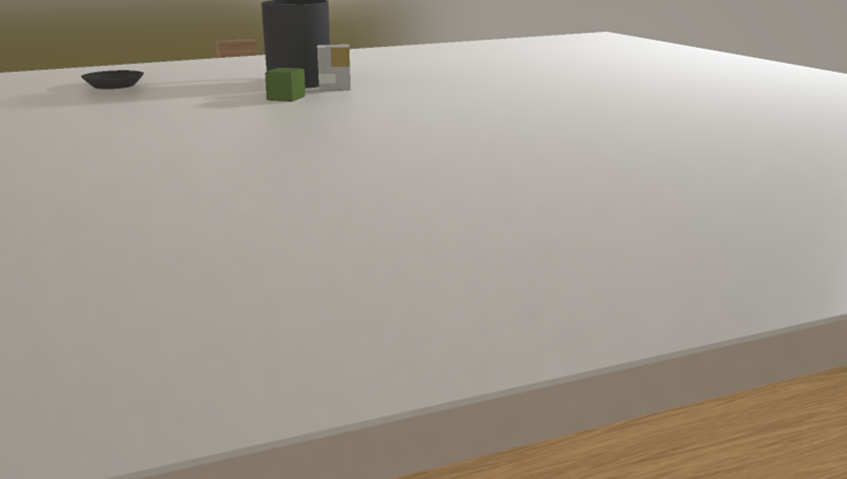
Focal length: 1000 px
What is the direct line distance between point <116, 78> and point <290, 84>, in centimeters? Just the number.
27.3
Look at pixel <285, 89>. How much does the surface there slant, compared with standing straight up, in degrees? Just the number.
0
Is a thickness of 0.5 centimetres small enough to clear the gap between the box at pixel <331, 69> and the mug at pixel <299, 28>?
yes
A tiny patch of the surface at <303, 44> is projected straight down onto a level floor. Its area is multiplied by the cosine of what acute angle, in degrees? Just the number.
89
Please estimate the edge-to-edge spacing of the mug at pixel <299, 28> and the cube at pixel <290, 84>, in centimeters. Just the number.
4.4
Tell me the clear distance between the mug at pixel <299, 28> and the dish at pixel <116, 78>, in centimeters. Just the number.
14.8
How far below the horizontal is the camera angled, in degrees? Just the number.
18
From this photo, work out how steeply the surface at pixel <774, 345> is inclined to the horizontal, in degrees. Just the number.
90
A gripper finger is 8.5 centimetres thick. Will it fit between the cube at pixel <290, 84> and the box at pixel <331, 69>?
no
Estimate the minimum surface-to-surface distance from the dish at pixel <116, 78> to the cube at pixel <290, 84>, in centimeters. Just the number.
18.8
